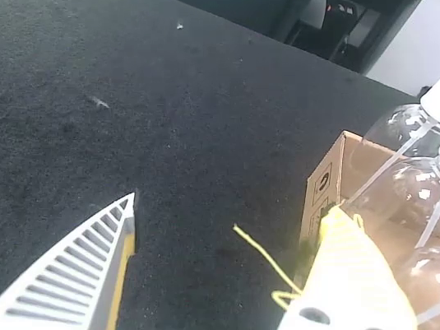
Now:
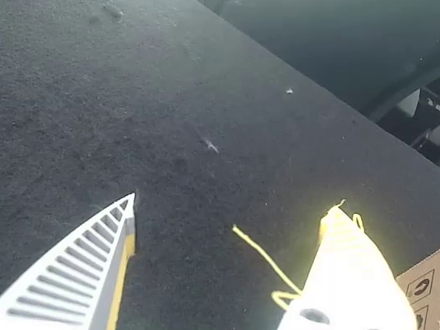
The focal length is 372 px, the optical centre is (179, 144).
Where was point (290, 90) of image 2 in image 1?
[180, 26]
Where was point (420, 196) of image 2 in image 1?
[323, 97]
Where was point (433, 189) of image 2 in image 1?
[335, 87]
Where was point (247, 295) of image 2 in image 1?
[160, 239]
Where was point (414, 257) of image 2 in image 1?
[322, 155]
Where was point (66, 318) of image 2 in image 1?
on the gripper
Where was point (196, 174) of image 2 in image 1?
[89, 136]
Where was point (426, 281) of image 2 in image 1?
[327, 175]
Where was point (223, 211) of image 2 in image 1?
[124, 166]
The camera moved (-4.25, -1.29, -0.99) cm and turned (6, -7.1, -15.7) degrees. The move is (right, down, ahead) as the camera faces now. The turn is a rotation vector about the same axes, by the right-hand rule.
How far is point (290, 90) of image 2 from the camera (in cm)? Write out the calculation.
In image 1: (180, 26)
Lens distortion: small
Corrected for the turn = (180, 26) rotated by (-6, 7.1, 15.7) degrees = (252, 77)
Shift in x = 252 - 290 = -38 px
Pixels from centre = 252 - 179 = 73 px
Depth = (focal length * move right - pixels from centre * move ahead) / shift = (372 * (-4.25) - 73 * (-0.99)) / (-38) = (-1581 - (-72.27)) / (-38) = -1508.73 / (-38) = 39.7 cm
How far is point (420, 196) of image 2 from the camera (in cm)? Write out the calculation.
In image 1: (323, 97)
Lens distortion: small
Corrected for the turn = (323, 97) rotated by (-6, 7.1, 15.7) degrees = (381, 184)
Shift in x = 381 - 420 = -39 px
Pixels from centre = 381 - 179 = 202 px
Depth = (focal length * move right - pixels from centre * move ahead) / shift = (372 * (-4.25) - 202 * (-0.99)) / (-39) = (-1581 - (-199.98)) / (-39) = -1381.02 / (-39) = 35.4 cm
